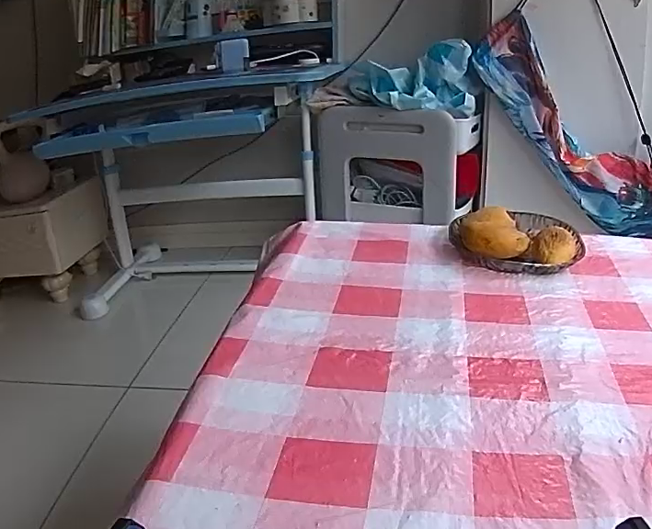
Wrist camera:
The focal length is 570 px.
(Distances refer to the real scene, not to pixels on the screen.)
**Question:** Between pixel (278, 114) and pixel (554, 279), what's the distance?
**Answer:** 83.4 centimetres

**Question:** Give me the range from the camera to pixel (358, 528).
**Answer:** 26.5 centimetres

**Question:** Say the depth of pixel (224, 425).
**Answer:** 35.0 centimetres

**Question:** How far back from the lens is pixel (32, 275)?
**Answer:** 153.4 centimetres

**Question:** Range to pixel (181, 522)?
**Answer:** 27.2 centimetres

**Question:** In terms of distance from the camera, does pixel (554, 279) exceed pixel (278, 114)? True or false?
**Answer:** False

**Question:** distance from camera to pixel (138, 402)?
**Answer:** 111.0 centimetres

